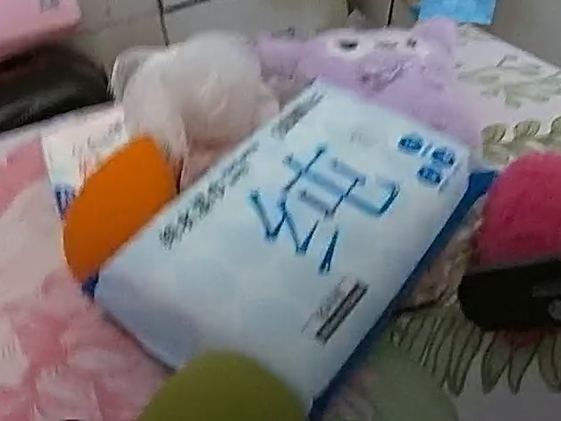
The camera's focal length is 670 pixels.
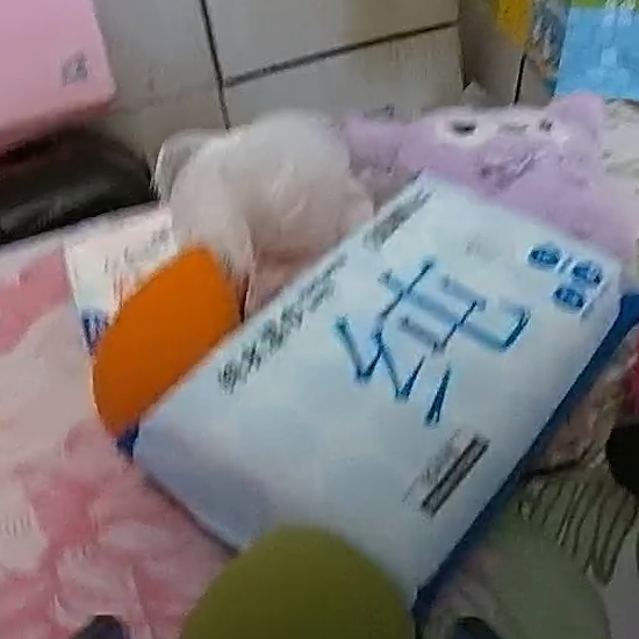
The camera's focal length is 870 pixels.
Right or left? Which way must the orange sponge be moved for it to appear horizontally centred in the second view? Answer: right
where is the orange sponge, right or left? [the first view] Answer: left
